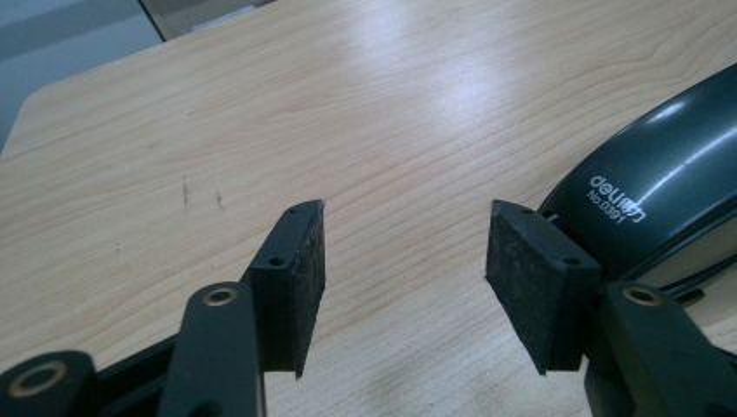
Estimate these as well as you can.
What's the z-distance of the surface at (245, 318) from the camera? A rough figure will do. About 6 centimetres from the camera.
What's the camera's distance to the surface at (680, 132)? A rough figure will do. I'd estimate 11 centimetres.
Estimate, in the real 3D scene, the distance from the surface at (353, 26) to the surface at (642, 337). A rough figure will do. ~36 centimetres
